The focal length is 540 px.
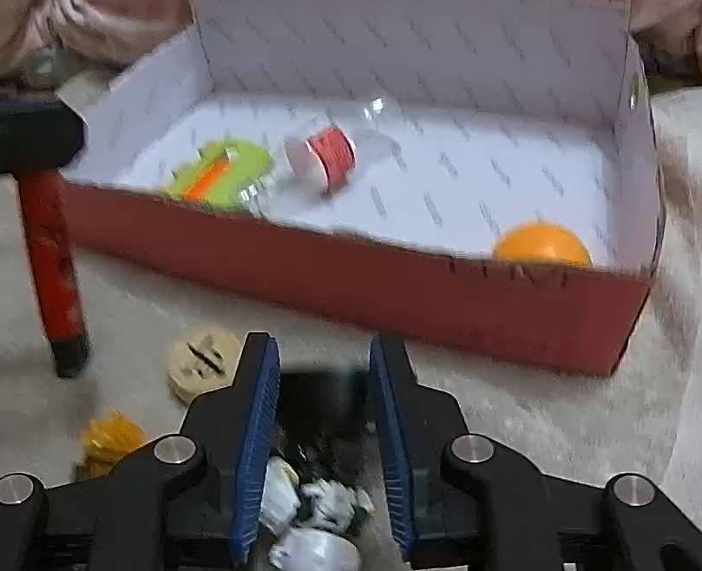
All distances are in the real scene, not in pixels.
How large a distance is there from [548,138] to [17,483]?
281 millimetres

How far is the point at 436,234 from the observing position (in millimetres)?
233

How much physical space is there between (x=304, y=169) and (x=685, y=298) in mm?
180

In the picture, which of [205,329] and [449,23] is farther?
[449,23]

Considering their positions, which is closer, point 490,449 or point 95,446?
point 490,449

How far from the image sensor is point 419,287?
0.573 feet

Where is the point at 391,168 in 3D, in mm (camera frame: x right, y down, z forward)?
(21, -59, 268)

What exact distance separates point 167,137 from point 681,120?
31.9 cm

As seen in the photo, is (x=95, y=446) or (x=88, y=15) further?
(x=88, y=15)

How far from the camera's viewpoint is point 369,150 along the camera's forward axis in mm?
281

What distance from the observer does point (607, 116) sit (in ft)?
0.87

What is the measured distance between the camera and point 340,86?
32.2cm

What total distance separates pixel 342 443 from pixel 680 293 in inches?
5.81

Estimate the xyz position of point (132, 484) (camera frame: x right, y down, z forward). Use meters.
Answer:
(-0.032, 0.031, 0.071)

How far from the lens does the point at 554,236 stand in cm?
17.3

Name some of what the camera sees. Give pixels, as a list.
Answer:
- black tape roll (326, 392)

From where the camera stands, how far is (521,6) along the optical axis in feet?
0.78

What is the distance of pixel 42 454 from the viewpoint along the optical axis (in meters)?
0.17
